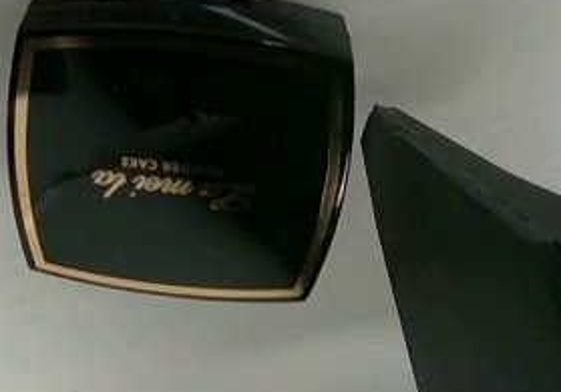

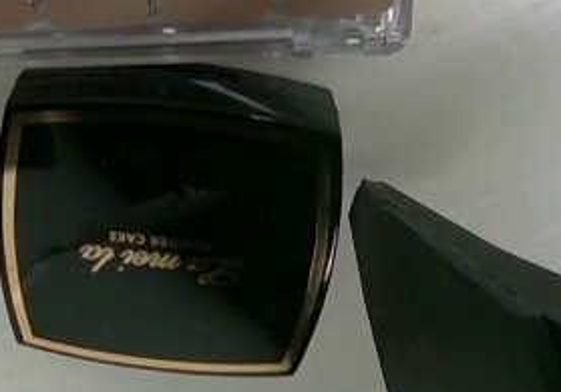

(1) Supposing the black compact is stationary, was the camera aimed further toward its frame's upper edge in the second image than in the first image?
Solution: Yes
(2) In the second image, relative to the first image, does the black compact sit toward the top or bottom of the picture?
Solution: Bottom
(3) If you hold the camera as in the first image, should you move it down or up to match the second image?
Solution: Up
